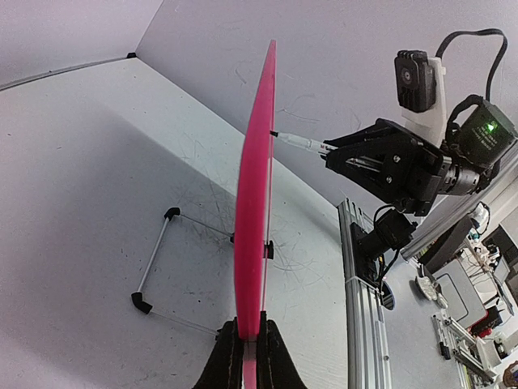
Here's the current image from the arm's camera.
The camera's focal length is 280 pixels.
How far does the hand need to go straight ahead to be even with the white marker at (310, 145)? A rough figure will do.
0.16 m ahead.
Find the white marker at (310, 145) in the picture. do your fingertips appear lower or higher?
The fingertips are lower in the picture.
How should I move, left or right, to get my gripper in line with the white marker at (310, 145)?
The white marker at (310, 145)? right.
